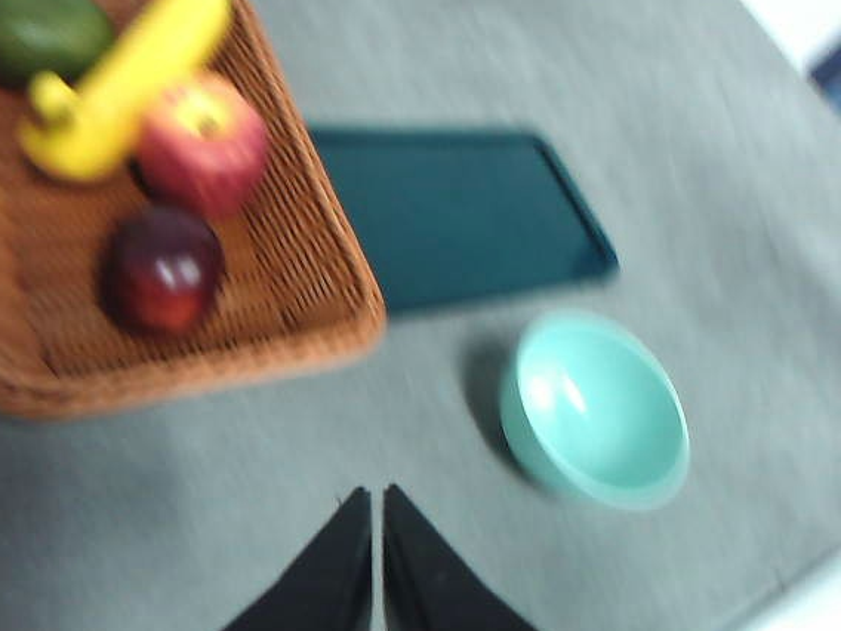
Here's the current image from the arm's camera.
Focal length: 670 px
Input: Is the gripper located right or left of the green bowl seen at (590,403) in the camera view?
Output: left
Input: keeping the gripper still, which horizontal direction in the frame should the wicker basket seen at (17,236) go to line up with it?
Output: right
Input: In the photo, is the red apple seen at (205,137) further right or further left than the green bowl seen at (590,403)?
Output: left
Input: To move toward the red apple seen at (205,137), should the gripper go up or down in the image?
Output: up
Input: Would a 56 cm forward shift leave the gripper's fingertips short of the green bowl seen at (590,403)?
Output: no
